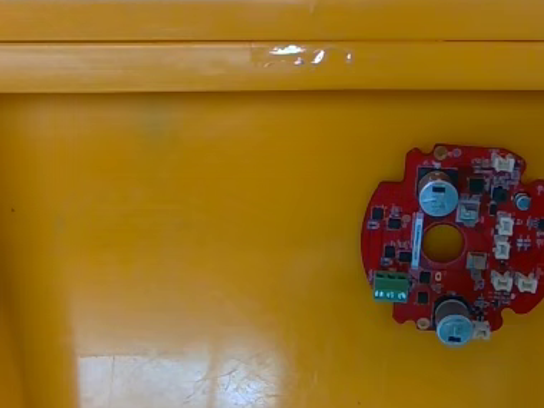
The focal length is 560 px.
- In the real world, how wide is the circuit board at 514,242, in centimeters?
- around 8.6 cm
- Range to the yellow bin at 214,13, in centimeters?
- around 16.8 cm
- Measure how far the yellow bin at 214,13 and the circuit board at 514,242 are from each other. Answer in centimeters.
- around 16.5 cm
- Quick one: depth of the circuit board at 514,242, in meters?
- around 0.253 m
